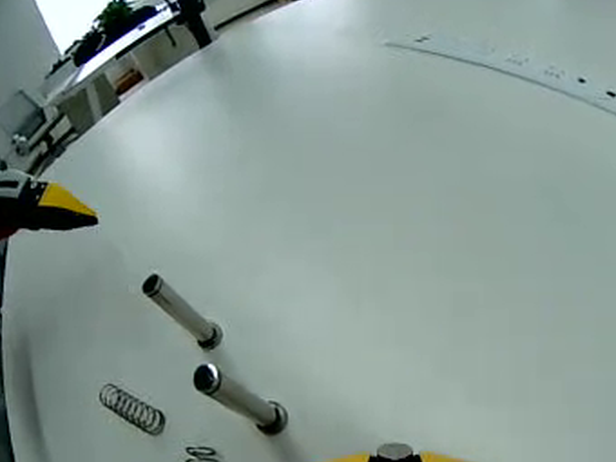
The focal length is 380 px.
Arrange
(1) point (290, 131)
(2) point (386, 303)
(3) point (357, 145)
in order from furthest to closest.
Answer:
(1) point (290, 131)
(3) point (357, 145)
(2) point (386, 303)

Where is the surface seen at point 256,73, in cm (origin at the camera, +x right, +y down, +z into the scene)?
(-7.8, -21.1, 48.5)

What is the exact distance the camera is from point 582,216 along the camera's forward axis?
0.186m

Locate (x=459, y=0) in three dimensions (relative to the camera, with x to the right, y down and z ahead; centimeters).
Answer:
(21.8, -38.7, 51.1)

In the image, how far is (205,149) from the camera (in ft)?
1.244

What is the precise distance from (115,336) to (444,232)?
9.45 inches

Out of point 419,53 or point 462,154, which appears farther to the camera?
point 419,53

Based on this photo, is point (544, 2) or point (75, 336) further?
point (544, 2)

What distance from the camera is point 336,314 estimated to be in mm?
201

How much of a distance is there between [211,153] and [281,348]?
236 mm

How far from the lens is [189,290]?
9.93 inches

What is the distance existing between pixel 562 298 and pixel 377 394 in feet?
0.347

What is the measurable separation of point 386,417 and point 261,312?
0.096 meters

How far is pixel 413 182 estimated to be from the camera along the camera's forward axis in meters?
0.248

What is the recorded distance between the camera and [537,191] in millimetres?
209

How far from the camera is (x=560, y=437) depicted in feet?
0.387

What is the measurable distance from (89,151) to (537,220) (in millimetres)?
631

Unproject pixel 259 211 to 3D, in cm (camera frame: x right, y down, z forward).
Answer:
(-3.6, -1.5, 28.0)

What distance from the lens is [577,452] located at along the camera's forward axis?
0.363 ft

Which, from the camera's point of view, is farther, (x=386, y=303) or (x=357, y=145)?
(x=357, y=145)

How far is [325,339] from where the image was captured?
0.633 ft

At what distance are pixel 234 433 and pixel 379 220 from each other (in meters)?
0.150

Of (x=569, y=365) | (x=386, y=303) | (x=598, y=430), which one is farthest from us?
(x=386, y=303)
